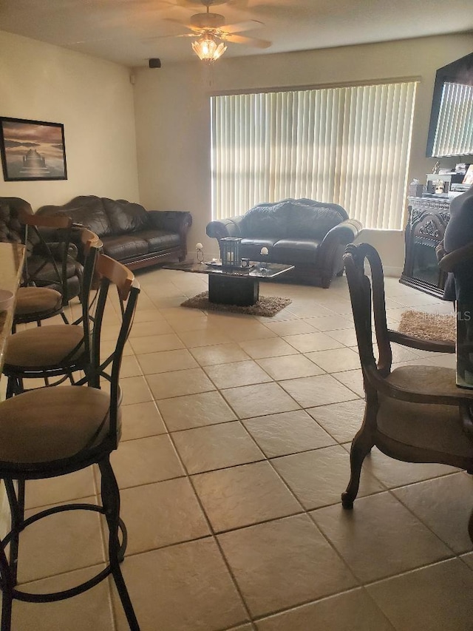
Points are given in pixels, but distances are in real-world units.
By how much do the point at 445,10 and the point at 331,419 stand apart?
421cm

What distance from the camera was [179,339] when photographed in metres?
3.79

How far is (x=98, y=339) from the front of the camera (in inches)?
63.1

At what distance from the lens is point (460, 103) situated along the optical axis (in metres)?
4.91

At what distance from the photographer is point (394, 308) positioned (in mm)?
4734

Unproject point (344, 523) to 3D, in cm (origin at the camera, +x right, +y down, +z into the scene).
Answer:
(41, 79, 179)

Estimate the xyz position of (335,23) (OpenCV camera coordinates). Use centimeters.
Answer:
(102, -301, 483)

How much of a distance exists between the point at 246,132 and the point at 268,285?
242cm

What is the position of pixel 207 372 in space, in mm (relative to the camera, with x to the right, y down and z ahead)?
(-196, 383, 3150)

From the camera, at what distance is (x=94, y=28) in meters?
4.96

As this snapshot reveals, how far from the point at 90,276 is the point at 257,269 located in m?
2.93

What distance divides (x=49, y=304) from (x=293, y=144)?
4984 millimetres

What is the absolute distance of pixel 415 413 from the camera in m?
1.64

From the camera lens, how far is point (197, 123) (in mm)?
6867

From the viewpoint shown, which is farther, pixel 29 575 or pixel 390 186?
pixel 390 186

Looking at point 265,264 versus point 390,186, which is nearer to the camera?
point 265,264

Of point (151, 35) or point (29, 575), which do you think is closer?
point (29, 575)

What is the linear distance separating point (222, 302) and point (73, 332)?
2.84 meters

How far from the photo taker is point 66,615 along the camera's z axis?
4.62 feet

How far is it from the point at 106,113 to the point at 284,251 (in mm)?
3320

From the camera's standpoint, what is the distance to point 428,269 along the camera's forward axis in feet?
17.7

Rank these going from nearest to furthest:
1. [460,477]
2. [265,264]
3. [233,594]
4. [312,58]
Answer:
[233,594] < [460,477] < [265,264] < [312,58]

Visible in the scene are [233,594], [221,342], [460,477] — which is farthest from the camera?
[221,342]
